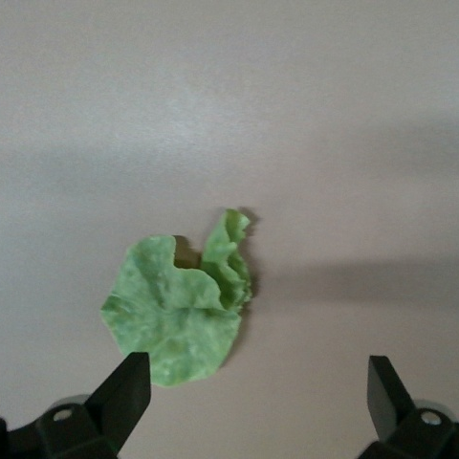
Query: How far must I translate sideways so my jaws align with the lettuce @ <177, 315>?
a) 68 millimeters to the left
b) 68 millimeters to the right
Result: a) 68 millimeters to the left
